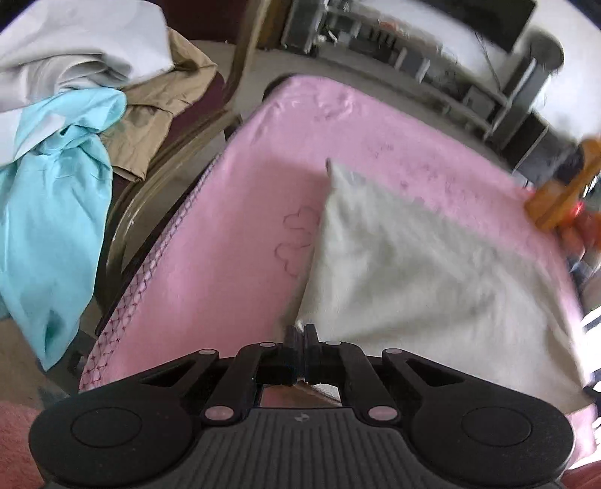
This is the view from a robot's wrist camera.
Which is further off, the spot at pixel 391,311 or the spot at pixel 431,198?
[1] the spot at pixel 431,198
[2] the spot at pixel 391,311
1
Which is further off, the spot at pixel 410,268 or the spot at pixel 499,284?
[1] the spot at pixel 499,284
[2] the spot at pixel 410,268
1
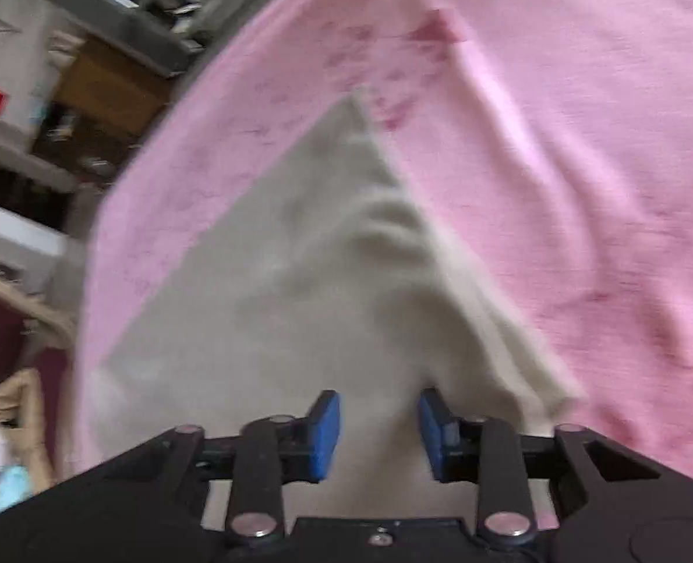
Which is further off, the spot at pixel 636,353 or the spot at pixel 198,98?
[1] the spot at pixel 636,353
[2] the spot at pixel 198,98
2
Which is further off, the spot at pixel 376,478 or the spot at pixel 59,169?
[1] the spot at pixel 59,169
[2] the spot at pixel 376,478
1
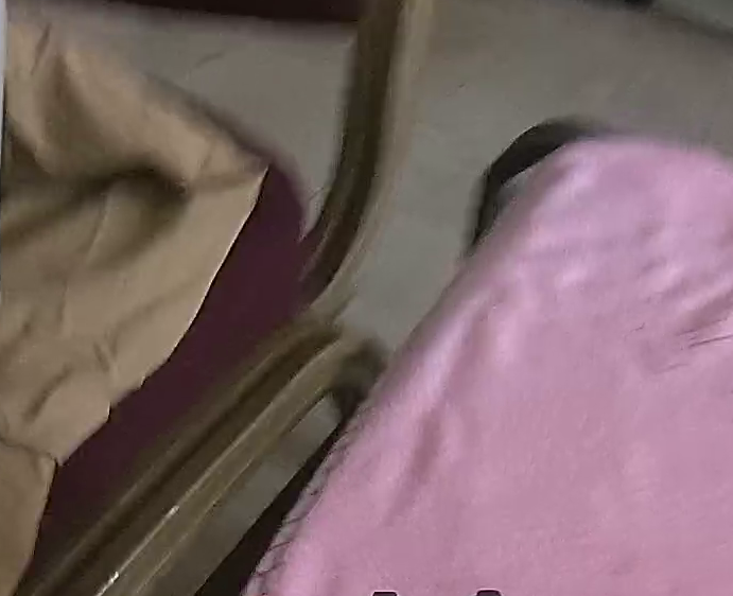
Which is further off, the spot at pixel 442,92 or the spot at pixel 524,558?
[1] the spot at pixel 524,558
[2] the spot at pixel 442,92
2
Which is further off, the spot at pixel 426,231 or the spot at pixel 290,279?
[1] the spot at pixel 290,279
[2] the spot at pixel 426,231
2
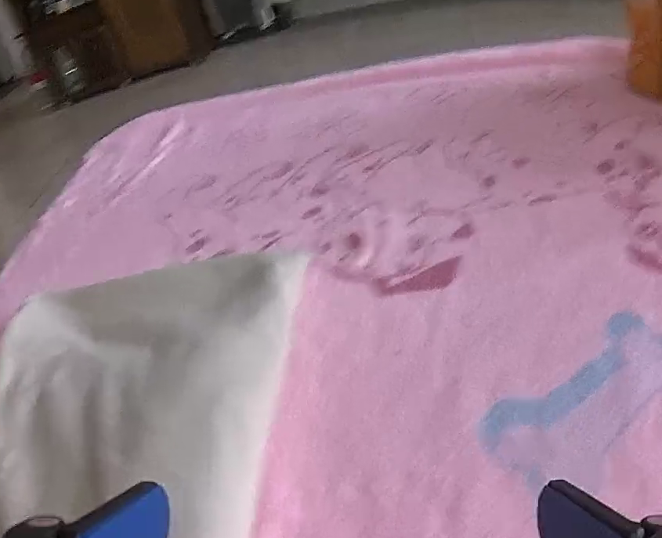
Which is further off, the spot at pixel 559,362 or the spot at pixel 118,16?
[1] the spot at pixel 559,362
[2] the spot at pixel 118,16
2
Which is further off, the spot at pixel 243,494 or the spot at pixel 432,229?
[1] the spot at pixel 243,494
[2] the spot at pixel 432,229
2
